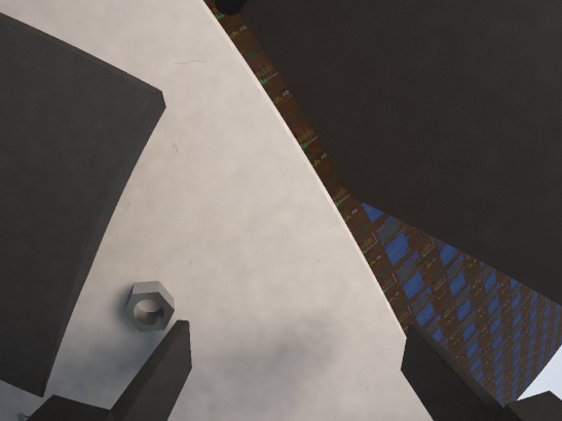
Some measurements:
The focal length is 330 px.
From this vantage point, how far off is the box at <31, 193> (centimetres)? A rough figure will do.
About 4 cm
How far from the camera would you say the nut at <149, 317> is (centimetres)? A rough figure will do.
About 11 cm
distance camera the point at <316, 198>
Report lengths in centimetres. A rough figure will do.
About 12 cm
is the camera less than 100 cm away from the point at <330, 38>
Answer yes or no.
Yes
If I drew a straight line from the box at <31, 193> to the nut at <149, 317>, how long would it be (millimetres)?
About 84 mm
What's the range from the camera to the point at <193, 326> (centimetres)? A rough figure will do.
About 12 cm
